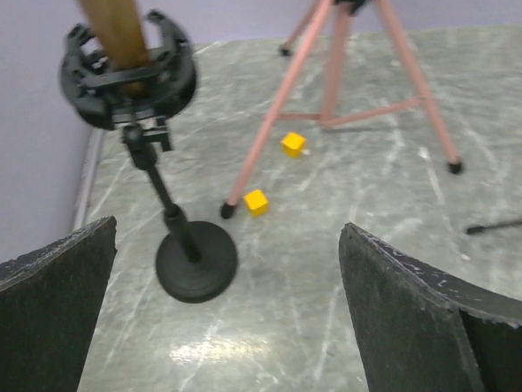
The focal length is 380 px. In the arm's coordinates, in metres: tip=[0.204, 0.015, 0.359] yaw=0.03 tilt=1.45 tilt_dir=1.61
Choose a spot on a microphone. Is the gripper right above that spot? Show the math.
Microphone: pixel (107, 7)
Where the gripper would land: (257, 358)
Error right in the picture ≈ -0.071 m
Error up in the picture ≈ 0.132 m
Picture right, in the arm's axes = (cos(yaw), sin(yaw)) = (cos(0.03), sin(0.03)) = (1.000, 0.030)
Picture up, in the arm's axes = (-sin(yaw), cos(yaw)) = (-0.030, 1.000)
Move = error right × picture right + error up × picture up = -0.071 × (1.000, 0.030) + 0.132 × (-0.030, 1.000) = (-0.075, 0.130) m
Goal = tip + move = (0.204, 0.015) + (-0.075, 0.130) = (0.129, 0.145) m
Distance to move = √((-0.075)² + 0.130²) = 0.150 m
Lined up (within 0.02 m)? 0.150 ≥ 0.02, so no
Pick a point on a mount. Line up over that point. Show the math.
Mount: pixel (126, 73)
Where the gripper would land: (257, 358)
Error right in the picture ≈ -0.079 m
Error up in the picture ≈ 0.140 m
Picture right, in the arm's axes = (cos(yaw), sin(yaw)) = (cos(0.03), sin(0.03)) = (1.000, 0.030)
Picture up, in the arm's axes = (-sin(yaw), cos(yaw)) = (-0.030, 1.000)
Move = error right × picture right + error up × picture up = -0.079 × (1.000, 0.030) + 0.140 × (-0.030, 1.000) = (-0.083, 0.138) m
Goal = tip + move = (0.204, 0.015) + (-0.083, 0.138) = (0.121, 0.153) m
Distance to move = √((-0.083)² + 0.138²) = 0.161 m
Lined up before the move (within 0.02 m)? 0.161 ≥ 0.02, so no
